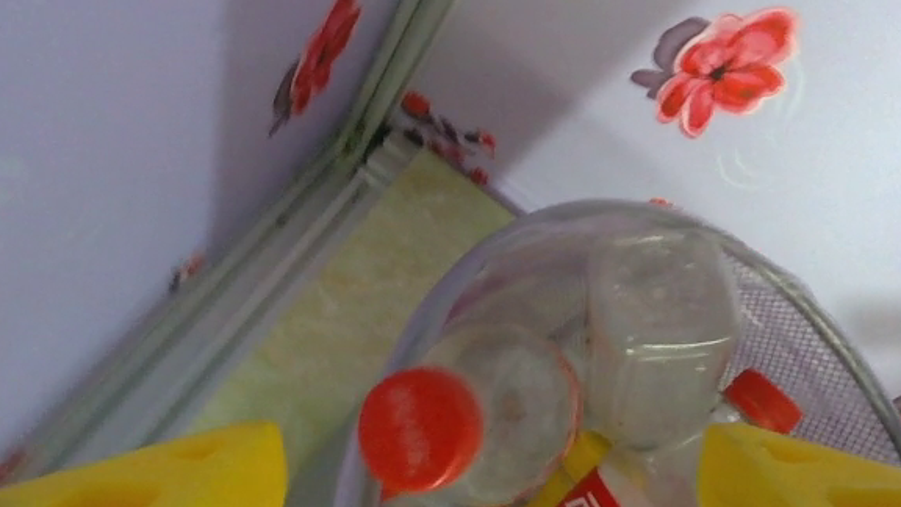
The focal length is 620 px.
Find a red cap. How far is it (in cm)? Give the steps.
Location: (429, 429)
Edge pixels: (361, 452), (479, 405)
Size in the image = √((479 − 361)² + (452 − 405)²) = 127 px
True size ≈ 3.0 cm
Depth = focal length × true size / size in the image = 620 × 3.0 / 127 = 14.6 cm
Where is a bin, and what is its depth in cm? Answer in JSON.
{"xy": [804, 324], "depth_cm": 29.4}
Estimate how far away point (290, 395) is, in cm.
43.4
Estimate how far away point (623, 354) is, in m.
0.244
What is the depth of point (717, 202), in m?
0.516
